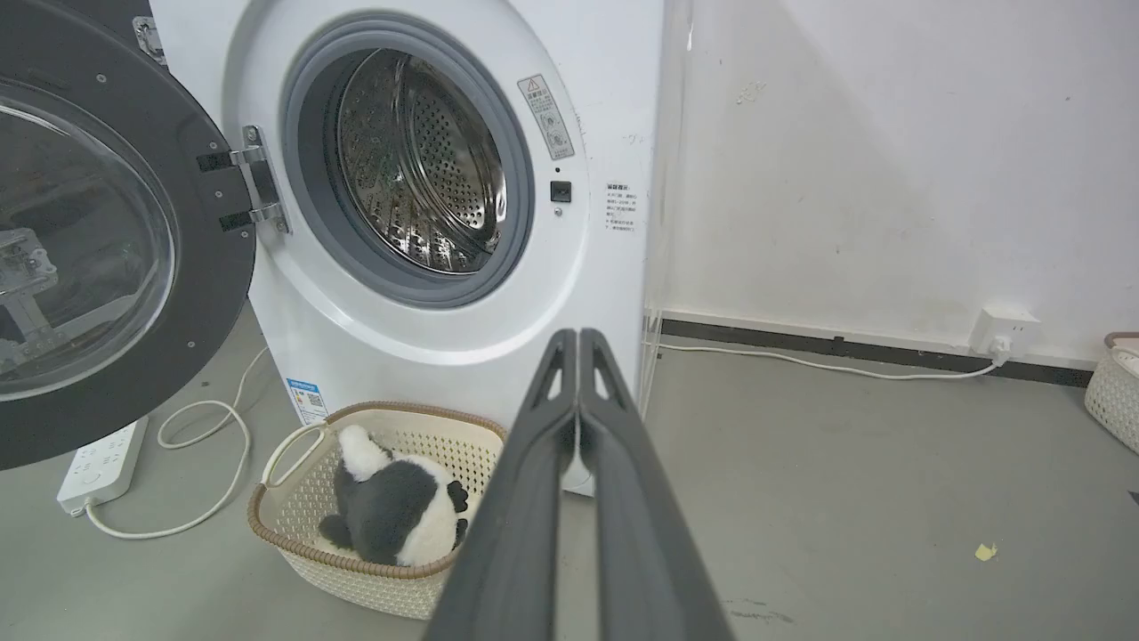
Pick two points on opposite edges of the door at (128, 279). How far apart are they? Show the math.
True size ≈ 42.0 cm
Edges: (128, 42), (128, 424)
Size in the image = 424 - 42 = 382 px
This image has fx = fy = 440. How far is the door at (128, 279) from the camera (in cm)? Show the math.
Depth = focal length × true size / size in the image = 440 × 42.0 / 382 = 48.4 cm
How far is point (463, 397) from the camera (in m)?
0.627
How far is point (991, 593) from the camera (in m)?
0.532
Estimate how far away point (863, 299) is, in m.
0.918
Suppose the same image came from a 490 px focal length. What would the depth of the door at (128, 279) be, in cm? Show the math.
Depth = focal length × true size / size in the image = 490 × 42.0 / 382 = 53.9 cm
